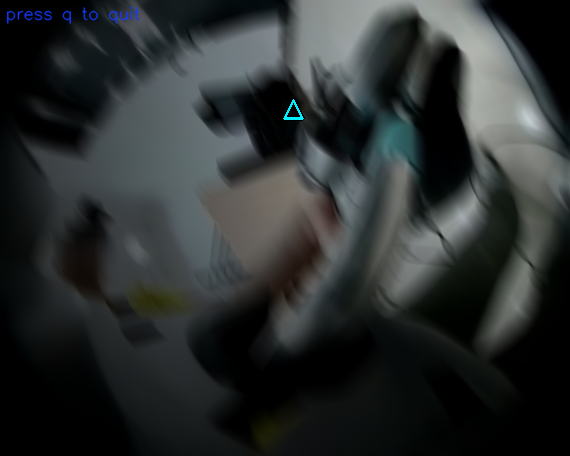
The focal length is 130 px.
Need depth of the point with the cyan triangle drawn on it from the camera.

0.734 meters

